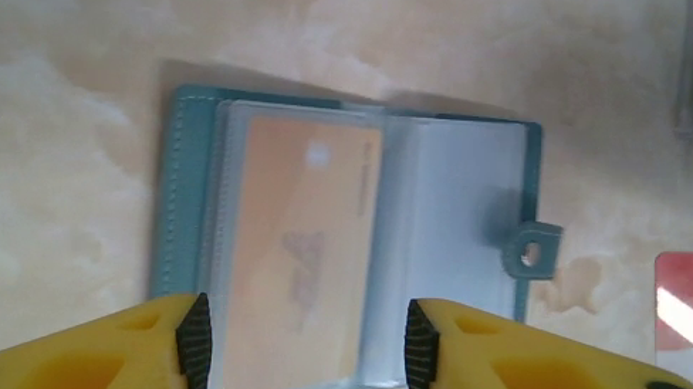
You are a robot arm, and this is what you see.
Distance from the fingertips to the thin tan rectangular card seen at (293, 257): 8.4 cm.
